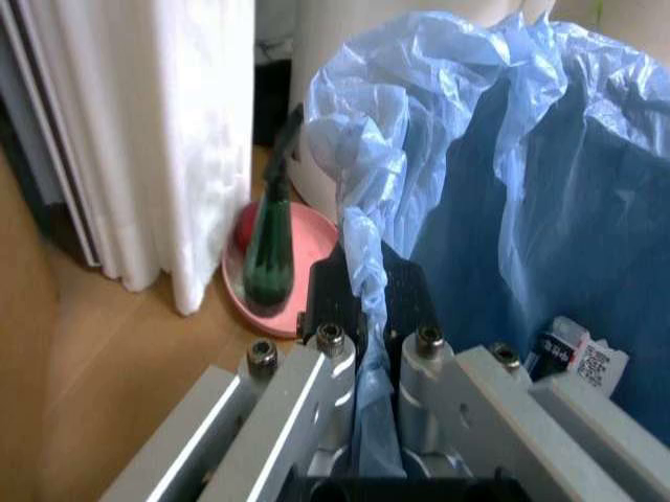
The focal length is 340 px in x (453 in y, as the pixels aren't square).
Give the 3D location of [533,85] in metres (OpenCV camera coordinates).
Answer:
(0.081, -0.050, 0.135)

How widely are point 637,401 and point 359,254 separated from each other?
20.0cm

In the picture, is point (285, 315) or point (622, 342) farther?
point (285, 315)

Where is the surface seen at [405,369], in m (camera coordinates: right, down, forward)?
(0.020, 0.023, 0.091)

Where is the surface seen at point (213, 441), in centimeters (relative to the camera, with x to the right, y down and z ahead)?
(-2.5, 3.0, 7.2)

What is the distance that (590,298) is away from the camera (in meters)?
0.205

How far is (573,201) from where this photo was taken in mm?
184

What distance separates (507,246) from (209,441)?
0.187 metres

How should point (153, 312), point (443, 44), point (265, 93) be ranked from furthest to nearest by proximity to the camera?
point (265, 93) > point (153, 312) > point (443, 44)

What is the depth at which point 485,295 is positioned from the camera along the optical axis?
8.81 inches

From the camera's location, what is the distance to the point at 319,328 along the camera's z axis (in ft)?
0.314

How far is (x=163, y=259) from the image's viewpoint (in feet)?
1.612

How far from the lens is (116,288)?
0.488 meters

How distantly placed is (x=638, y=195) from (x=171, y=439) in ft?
0.720

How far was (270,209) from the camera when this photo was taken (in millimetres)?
428

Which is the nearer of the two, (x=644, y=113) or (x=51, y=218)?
(x=644, y=113)

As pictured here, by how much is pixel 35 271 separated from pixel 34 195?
16.5 centimetres

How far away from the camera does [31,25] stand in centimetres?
30.6

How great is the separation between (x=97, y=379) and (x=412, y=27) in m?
0.476

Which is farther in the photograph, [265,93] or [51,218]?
[265,93]

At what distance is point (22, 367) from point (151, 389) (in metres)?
0.129

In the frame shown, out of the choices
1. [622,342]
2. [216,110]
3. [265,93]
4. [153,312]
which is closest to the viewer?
[622,342]

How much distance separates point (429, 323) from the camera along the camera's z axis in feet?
0.327
